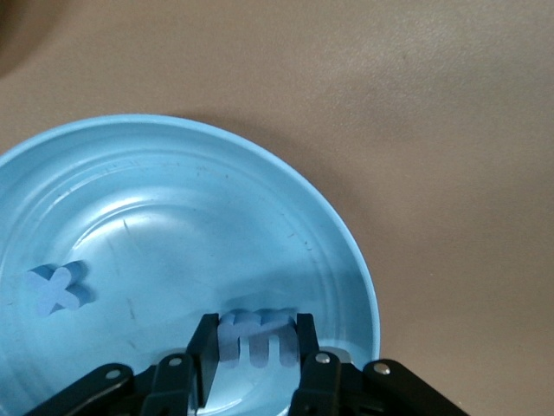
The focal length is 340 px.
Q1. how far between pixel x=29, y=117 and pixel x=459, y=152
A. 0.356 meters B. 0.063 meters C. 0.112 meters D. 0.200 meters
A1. D. 0.200 meters

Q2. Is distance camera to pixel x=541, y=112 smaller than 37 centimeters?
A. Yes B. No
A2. A. Yes

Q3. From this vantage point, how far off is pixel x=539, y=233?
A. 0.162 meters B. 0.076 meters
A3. A. 0.162 meters

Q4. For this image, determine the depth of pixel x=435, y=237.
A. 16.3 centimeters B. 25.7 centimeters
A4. A. 16.3 centimeters

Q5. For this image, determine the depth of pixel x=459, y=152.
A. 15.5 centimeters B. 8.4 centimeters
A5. A. 15.5 centimeters

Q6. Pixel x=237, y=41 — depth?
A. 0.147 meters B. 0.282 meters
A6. A. 0.147 meters

